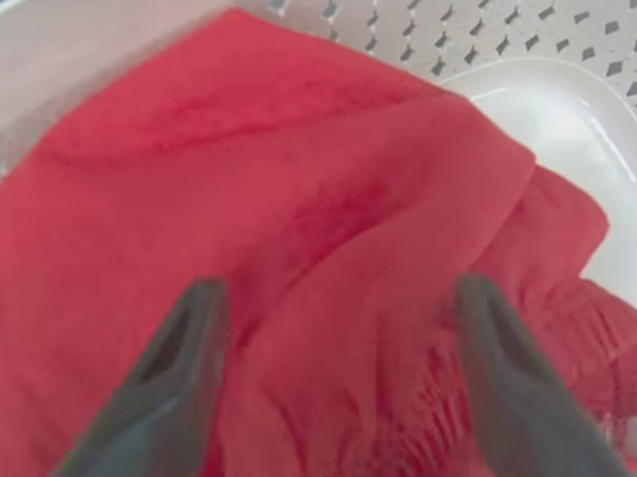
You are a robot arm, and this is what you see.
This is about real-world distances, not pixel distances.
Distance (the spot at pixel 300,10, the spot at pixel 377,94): 2.7 cm
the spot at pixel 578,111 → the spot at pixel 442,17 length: 9.0 cm
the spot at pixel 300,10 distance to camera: 15.2 cm
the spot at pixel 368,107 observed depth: 15.1 cm
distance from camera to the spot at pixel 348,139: 13.5 cm
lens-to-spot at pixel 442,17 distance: 18.2 cm
